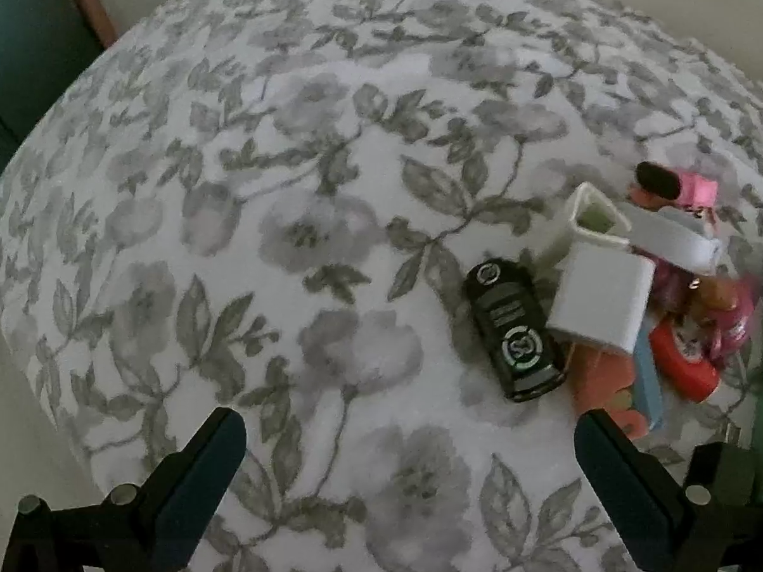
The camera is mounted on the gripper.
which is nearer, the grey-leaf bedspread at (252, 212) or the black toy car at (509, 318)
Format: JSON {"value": "black toy car"}
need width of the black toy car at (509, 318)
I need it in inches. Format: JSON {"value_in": 1.3}
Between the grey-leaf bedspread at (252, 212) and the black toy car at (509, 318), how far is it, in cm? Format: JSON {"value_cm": 17.4}
